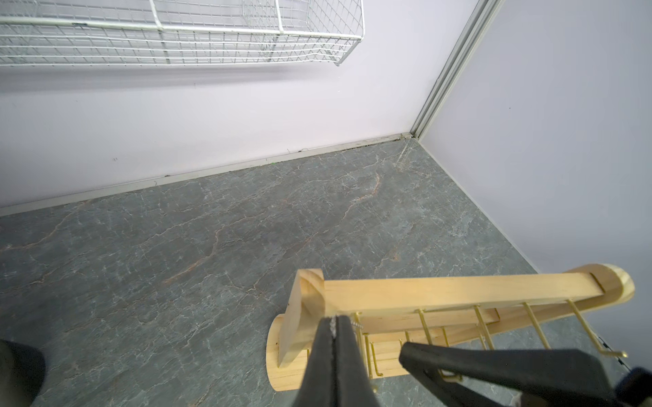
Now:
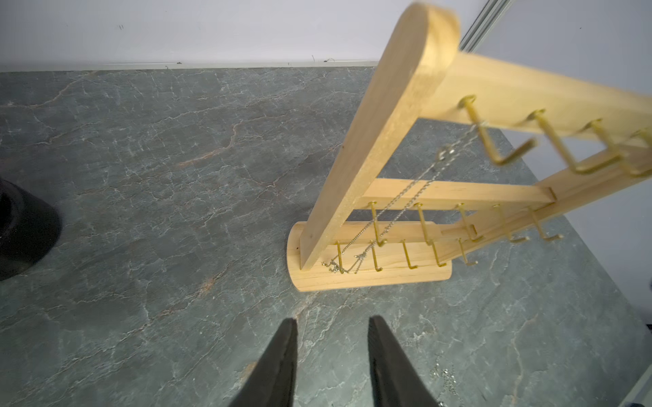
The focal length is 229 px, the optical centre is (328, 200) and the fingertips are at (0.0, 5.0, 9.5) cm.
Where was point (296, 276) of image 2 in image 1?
[273, 375]
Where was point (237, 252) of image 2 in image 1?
[219, 370]
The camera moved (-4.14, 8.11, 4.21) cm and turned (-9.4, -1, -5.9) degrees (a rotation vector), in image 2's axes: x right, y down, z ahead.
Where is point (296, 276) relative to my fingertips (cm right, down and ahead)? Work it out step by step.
Same point in image 1: (273, 375)
Lens distortion: small, but non-square pixels can throw off triangulation
Estimated depth ≈ 29.0 cm
Right of the camera ≈ -4.1 cm
Down from the camera ≈ 9.0 cm
From the fingertips = (right, down, depth) - fingertips = (-4.1, 9.0, 29.0) - (0.0, 5.0, 9.5) = (-4.1, 4.0, 19.5) cm
If I closed now, would that point be between the fingertips? no
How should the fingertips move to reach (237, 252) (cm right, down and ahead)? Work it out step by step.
Same point in image 1: (219, 370)
Lens distortion: small, but non-square pixels can throw off triangulation
Estimated depth ≈ 29.7 cm
Right of the camera ≈ -11.9 cm
Down from the camera ≈ 6.4 cm
From the fingertips = (right, down, depth) - fingertips = (-11.9, 6.4, 29.7) - (0.0, 5.0, 9.5) = (-11.9, 1.4, 20.2) cm
If I closed now, would that point be between the fingertips? no
